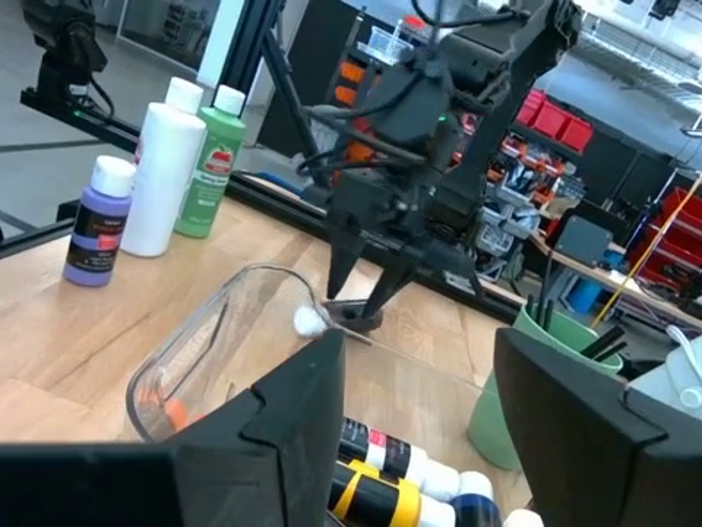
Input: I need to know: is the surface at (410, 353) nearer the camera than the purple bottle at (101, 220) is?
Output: no
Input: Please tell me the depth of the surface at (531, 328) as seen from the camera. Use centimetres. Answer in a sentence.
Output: The surface at (531, 328) lies at roughly 35.4 centimetres from the camera.
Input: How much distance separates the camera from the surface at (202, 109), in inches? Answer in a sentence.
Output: The camera sees the surface at (202, 109) at a depth of 19.0 inches.
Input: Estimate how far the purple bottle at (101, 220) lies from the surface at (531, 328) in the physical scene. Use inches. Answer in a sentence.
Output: The distance from the surface at (531, 328) to the purple bottle at (101, 220) is 13.0 inches.
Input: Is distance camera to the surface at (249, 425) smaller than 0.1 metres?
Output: yes
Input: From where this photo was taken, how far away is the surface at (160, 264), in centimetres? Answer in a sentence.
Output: Along the camera's viewing axis, the surface at (160, 264) is 45.4 centimetres out.
